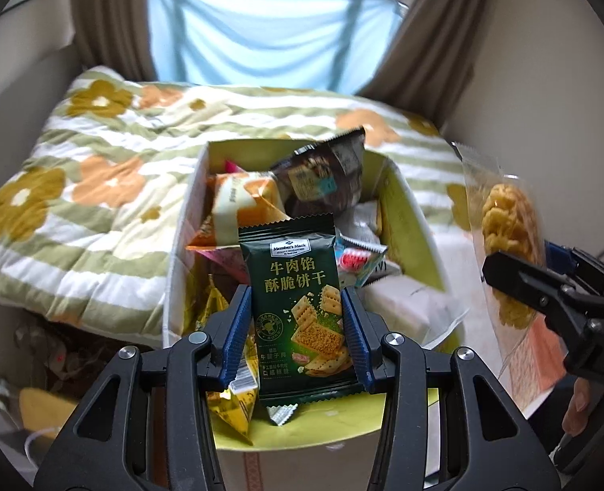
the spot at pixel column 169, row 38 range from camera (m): 0.81
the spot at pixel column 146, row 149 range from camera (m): 0.66
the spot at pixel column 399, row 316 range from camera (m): 0.19
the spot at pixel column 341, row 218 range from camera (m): 0.30
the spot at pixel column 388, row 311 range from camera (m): 0.20
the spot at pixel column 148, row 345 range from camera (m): 0.43
